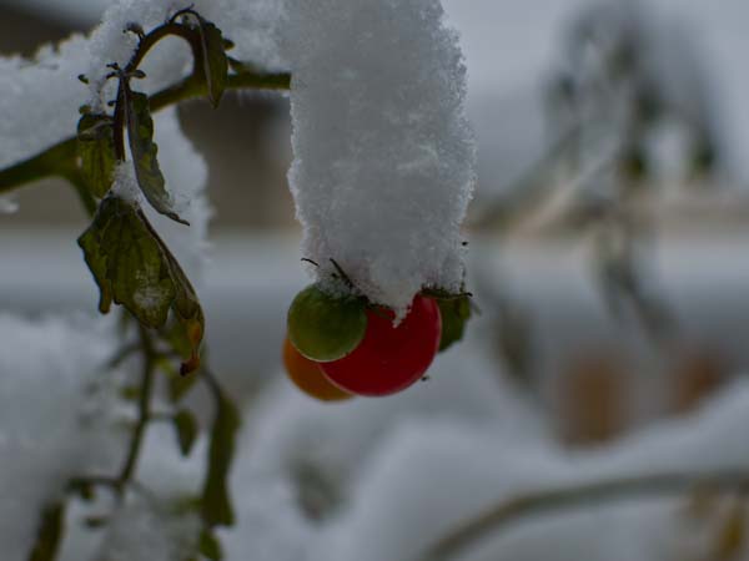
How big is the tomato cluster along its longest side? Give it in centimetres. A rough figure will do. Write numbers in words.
Four centimetres.
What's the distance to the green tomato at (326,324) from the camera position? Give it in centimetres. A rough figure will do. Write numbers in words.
Twenty-nine centimetres.
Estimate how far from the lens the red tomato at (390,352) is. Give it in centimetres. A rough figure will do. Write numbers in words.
Thirty centimetres.
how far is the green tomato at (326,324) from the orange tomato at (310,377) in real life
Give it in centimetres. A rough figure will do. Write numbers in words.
Four centimetres.
